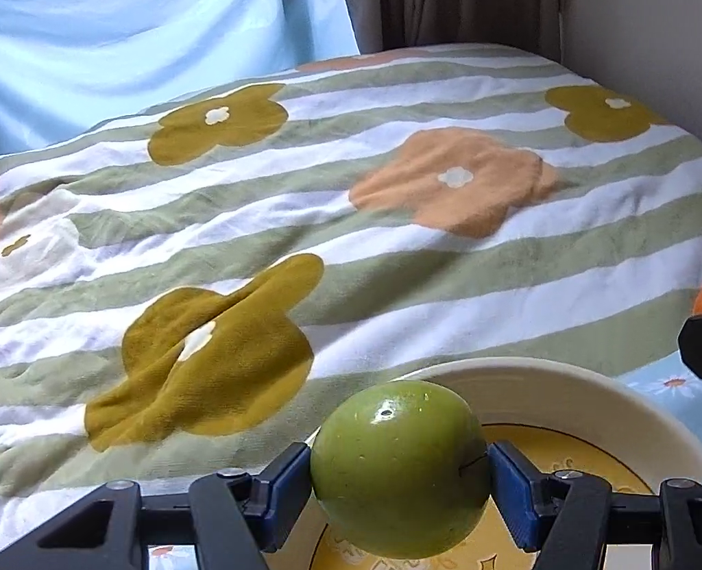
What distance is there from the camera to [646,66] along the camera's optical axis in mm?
940

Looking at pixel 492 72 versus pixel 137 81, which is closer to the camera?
pixel 492 72

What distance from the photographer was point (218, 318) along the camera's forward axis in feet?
1.775

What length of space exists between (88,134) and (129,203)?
1.127 ft

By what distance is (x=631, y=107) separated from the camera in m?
0.810

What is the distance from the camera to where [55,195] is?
800 millimetres

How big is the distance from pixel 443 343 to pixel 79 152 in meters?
0.810

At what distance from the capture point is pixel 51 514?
0.396 m

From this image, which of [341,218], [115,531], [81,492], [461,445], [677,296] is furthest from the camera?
[341,218]

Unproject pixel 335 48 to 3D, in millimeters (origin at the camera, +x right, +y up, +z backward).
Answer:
(-56, 675, -1345)

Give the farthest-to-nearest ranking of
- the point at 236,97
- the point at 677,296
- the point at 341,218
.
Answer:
the point at 236,97 > the point at 341,218 > the point at 677,296

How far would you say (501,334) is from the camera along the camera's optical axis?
504mm

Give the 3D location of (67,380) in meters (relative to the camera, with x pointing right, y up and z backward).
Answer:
(-0.342, -0.104, -0.536)

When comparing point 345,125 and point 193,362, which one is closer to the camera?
point 193,362

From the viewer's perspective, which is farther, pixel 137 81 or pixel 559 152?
pixel 137 81

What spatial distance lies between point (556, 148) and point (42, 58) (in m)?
1.275

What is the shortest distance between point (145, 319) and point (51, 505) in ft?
0.834

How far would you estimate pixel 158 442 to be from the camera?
0.443 m

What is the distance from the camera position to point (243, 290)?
58.8 cm

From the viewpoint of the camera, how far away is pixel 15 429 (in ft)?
1.621

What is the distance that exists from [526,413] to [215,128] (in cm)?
81.6

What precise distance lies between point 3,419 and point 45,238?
1.090ft

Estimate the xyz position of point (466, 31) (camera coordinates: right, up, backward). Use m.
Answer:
(0.290, 0.687, -1.224)
